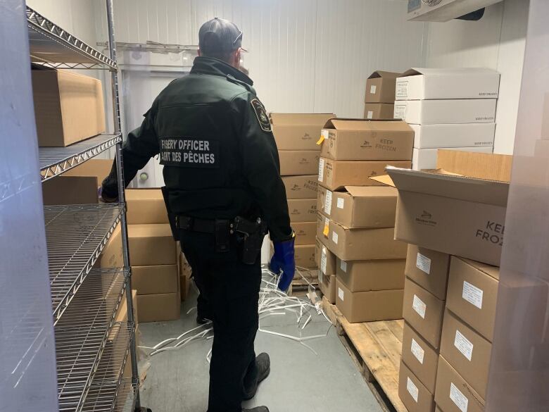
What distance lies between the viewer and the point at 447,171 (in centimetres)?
206

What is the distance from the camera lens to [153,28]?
3.60m

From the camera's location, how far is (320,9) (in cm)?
381

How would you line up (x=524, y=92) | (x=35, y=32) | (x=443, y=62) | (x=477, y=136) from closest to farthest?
(x=524, y=92) < (x=35, y=32) < (x=477, y=136) < (x=443, y=62)

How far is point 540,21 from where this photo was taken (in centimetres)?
73

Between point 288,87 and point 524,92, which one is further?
point 288,87

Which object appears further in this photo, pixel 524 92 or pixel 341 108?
pixel 341 108

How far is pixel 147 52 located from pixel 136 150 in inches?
76.1

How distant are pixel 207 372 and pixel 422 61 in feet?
11.1

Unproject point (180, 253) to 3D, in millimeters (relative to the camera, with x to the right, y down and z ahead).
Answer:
(-705, 354, 3146)

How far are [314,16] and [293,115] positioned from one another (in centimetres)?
99

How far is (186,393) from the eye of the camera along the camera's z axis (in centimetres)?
222

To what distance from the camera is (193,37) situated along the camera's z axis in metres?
3.67

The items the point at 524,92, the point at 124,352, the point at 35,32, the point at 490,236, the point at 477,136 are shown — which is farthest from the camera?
the point at 477,136

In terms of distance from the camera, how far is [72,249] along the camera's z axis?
1.47 meters

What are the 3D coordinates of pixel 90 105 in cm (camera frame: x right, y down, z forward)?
(-73, -40, 165)

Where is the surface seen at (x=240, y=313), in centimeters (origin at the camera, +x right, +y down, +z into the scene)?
(-15, 48, 186)

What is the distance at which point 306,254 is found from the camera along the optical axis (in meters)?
3.67

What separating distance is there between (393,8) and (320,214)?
7.07ft

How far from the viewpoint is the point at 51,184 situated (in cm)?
182

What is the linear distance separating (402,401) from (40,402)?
5.65 feet

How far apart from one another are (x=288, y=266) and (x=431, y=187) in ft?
2.58

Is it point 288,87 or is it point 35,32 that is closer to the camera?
point 35,32
